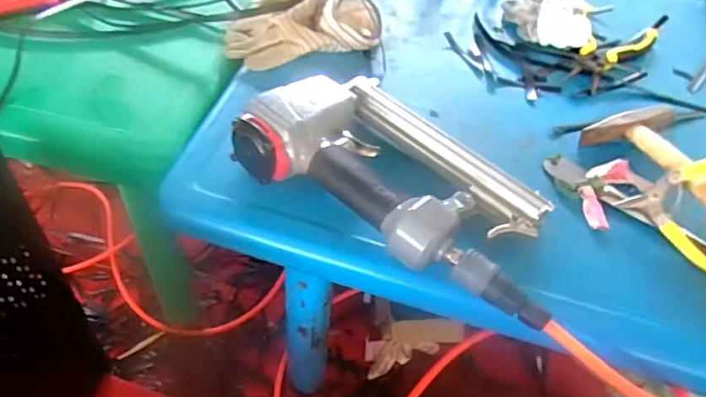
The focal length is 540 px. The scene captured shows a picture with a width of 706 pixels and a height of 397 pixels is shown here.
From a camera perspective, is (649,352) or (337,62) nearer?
(649,352)

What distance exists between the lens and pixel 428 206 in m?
0.410

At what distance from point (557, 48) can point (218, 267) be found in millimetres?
634

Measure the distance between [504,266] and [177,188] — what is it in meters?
0.287

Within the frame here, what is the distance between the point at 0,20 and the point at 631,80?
699mm

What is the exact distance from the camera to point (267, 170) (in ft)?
1.453

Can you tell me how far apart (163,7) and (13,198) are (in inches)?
11.84

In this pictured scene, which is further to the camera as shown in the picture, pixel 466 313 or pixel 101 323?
pixel 101 323

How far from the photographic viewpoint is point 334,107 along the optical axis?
0.471 meters

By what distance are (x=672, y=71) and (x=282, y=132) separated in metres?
0.474

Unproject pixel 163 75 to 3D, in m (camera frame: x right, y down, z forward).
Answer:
(-0.206, -0.131, 0.578)

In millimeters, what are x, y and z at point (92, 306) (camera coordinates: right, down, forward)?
(-457, 189, 899)

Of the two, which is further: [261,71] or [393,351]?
[393,351]

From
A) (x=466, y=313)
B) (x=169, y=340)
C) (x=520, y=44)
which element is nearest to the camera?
(x=466, y=313)

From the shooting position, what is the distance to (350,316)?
0.909m

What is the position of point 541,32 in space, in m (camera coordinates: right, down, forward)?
(0.209, -0.186, 0.646)

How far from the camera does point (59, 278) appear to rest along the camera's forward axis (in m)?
0.600

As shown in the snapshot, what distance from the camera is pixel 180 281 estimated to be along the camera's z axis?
0.843 meters

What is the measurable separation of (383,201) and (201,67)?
290 millimetres

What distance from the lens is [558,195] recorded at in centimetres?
50.4

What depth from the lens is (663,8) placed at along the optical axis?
71.6 cm

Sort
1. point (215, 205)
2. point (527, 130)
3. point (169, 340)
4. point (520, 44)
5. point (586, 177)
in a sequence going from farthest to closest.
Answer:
point (169, 340) > point (520, 44) > point (527, 130) > point (586, 177) > point (215, 205)

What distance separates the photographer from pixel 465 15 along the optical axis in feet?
2.236
